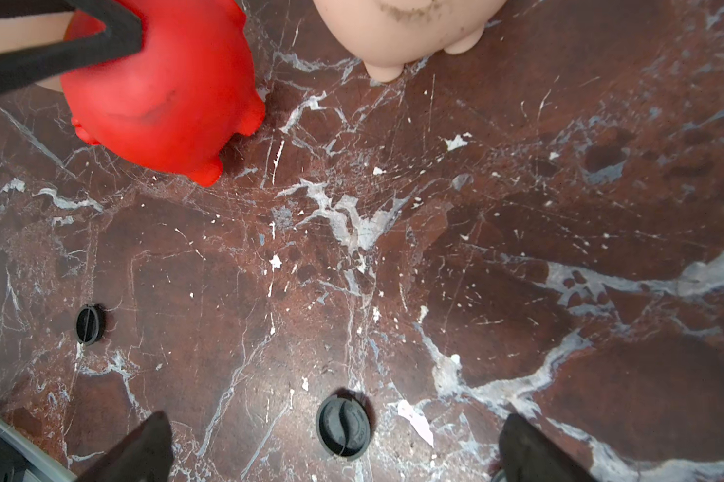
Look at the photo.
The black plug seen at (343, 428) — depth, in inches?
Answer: approximately 8.3 in
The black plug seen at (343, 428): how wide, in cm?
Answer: approximately 3.5 cm
